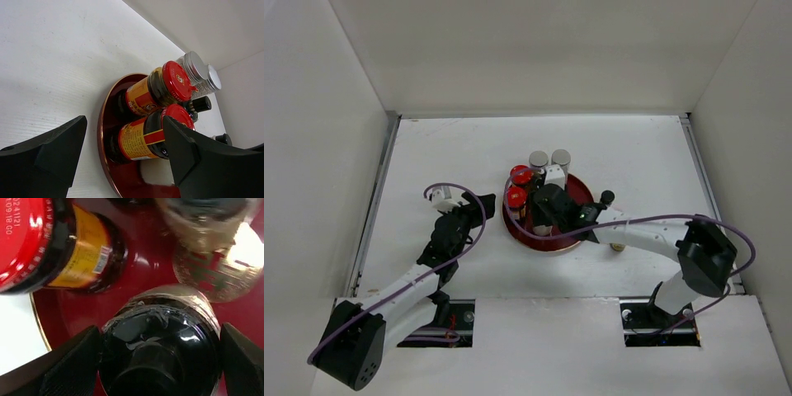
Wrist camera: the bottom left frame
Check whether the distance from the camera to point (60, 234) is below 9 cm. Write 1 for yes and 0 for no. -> 0
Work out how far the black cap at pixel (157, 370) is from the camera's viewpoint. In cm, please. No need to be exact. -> The camera is 10 cm from the black cap at pixel (157, 370).
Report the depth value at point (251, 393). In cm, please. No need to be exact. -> About 9 cm from the camera.
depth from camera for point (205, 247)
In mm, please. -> 214 mm, roughly.
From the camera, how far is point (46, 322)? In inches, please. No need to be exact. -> Point (46, 322) sits about 10 in away.
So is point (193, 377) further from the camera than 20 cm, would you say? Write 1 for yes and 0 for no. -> 0
